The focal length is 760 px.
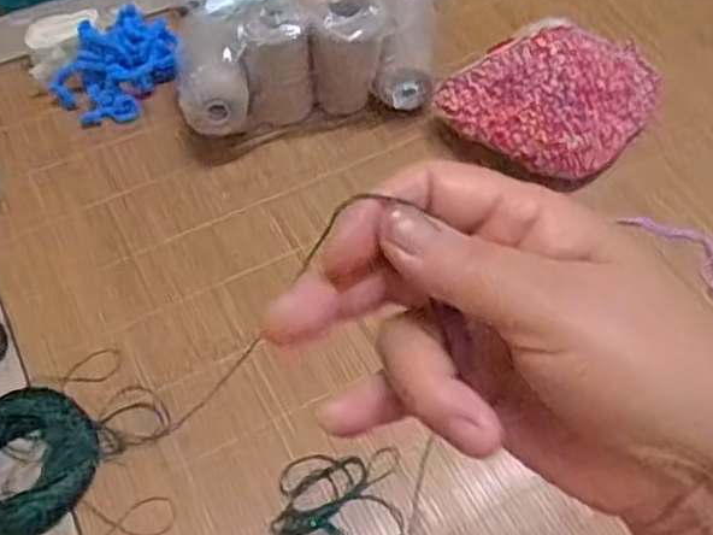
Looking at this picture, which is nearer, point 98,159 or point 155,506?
point 155,506

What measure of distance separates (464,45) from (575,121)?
19.8cm

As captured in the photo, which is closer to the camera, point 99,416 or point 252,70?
point 99,416

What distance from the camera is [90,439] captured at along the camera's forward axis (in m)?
0.53

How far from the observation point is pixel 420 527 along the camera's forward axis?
511mm

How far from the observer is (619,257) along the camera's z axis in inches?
8.54

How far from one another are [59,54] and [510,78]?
41.0 cm

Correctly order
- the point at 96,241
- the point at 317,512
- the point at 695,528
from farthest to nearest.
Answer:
the point at 96,241, the point at 317,512, the point at 695,528

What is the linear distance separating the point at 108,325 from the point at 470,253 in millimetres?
427

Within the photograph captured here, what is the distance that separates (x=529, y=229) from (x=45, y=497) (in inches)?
16.50

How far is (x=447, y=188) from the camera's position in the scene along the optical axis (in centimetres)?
23.2

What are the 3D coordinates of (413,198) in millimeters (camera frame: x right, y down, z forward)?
(17, -21, 231)

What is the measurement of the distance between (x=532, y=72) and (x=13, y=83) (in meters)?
0.49

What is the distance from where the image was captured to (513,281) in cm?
21.3

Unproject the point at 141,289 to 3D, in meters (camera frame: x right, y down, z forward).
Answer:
(-0.172, 0.018, 0.599)

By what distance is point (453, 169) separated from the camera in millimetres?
233

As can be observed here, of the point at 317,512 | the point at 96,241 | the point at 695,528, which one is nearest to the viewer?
the point at 695,528

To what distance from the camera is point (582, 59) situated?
2.080 ft

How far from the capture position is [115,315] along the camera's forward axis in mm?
586

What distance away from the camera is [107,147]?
0.68 meters

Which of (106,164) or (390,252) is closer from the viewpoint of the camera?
(390,252)

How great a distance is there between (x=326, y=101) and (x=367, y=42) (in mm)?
74

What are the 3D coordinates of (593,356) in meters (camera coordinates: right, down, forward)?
(0.062, 0.023, 0.204)
